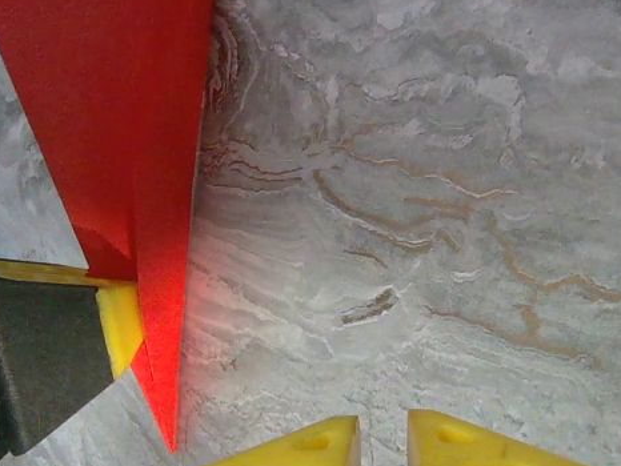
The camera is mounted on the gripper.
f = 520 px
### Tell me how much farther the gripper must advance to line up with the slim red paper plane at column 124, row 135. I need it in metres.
About 0.135 metres.

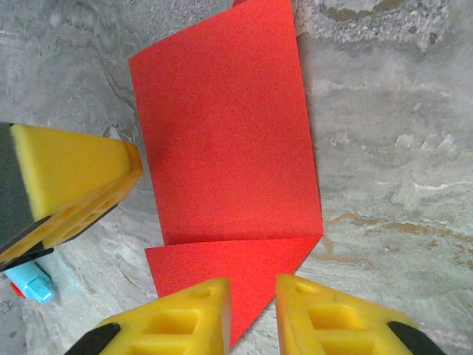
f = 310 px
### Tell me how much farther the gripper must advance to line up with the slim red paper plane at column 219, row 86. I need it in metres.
About 0.077 metres.

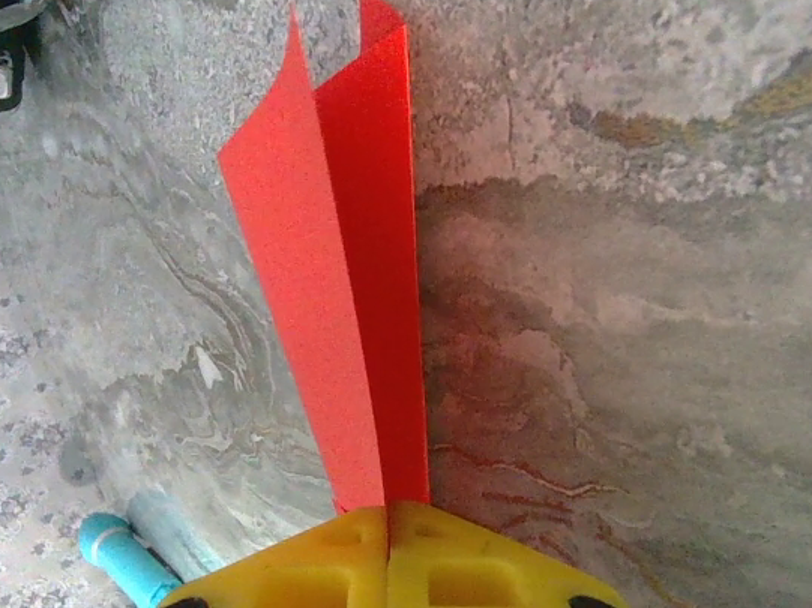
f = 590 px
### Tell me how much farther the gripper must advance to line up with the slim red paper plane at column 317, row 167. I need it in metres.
About 0.039 metres.

